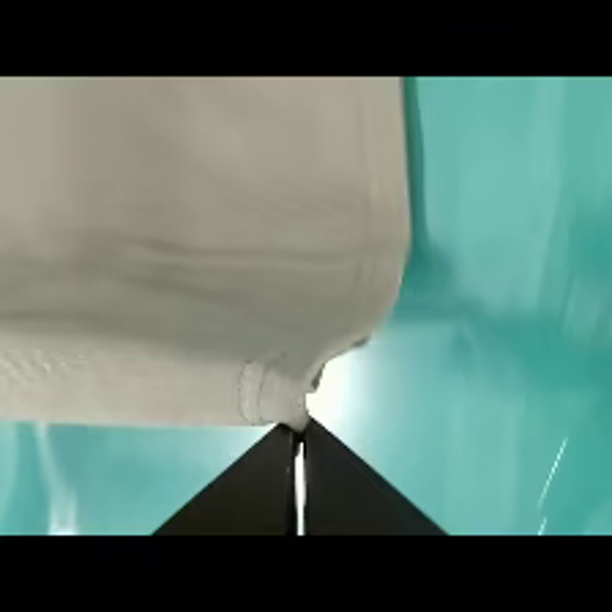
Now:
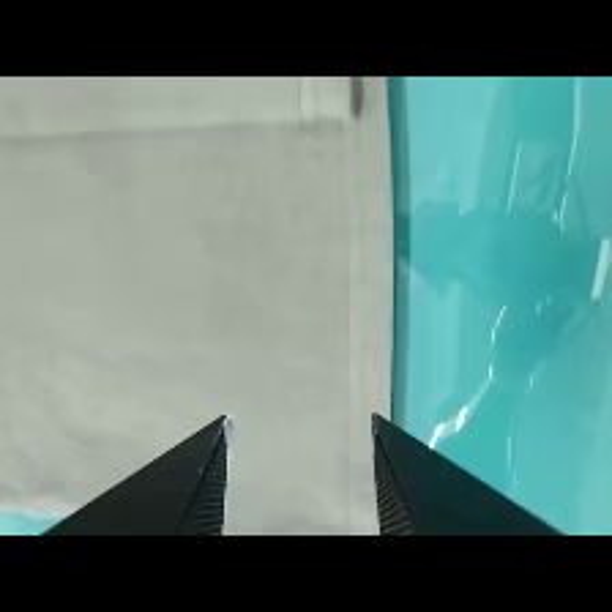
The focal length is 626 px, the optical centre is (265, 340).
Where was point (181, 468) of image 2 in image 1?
on the gripper
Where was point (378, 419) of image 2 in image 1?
on the gripper
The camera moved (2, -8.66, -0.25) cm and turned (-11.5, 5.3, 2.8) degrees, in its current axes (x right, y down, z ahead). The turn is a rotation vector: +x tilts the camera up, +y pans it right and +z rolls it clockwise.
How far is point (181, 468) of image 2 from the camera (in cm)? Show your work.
Same point in image 1: it moves with the camera, so can't triangulate
Estimated depth ≈ 13.3 cm
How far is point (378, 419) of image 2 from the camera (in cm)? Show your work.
Same point in image 1: it moves with the camera, so can't triangulate
Estimated depth ≈ 16.4 cm
